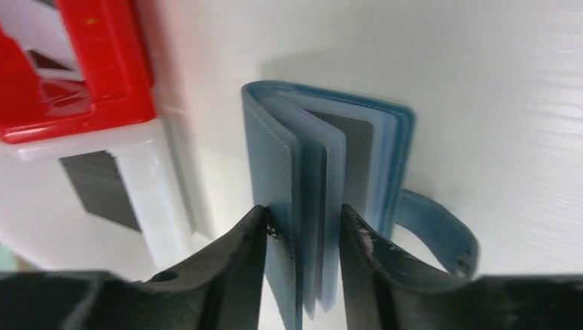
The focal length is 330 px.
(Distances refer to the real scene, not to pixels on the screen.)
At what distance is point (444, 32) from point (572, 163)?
0.066m

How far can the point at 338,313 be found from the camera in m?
0.224

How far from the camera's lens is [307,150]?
0.122 m

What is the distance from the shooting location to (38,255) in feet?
0.841

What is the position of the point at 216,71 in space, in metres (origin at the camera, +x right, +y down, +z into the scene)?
(-0.040, -0.050, 0.179)

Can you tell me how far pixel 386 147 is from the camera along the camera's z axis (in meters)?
0.141

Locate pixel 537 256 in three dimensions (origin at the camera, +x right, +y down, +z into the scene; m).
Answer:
(0.106, 0.040, 0.135)

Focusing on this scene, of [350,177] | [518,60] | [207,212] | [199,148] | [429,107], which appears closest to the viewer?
[518,60]

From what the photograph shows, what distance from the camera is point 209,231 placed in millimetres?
256

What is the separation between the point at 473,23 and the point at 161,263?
8.87 inches

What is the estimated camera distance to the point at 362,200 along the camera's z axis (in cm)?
15.7

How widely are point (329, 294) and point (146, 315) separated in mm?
115

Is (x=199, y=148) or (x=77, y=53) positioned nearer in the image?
(x=77, y=53)

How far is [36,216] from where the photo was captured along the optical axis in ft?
0.951

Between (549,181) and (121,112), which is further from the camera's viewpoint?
(121,112)

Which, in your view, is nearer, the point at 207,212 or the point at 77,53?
the point at 77,53

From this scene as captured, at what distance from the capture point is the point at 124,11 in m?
0.159

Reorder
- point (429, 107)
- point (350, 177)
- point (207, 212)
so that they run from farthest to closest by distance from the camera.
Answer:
point (207, 212) → point (350, 177) → point (429, 107)

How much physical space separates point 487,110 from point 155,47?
0.177 metres

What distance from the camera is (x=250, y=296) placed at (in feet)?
0.329

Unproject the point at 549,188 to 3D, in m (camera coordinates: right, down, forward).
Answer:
(0.100, 0.009, 0.121)

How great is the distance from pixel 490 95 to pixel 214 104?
13.9 cm
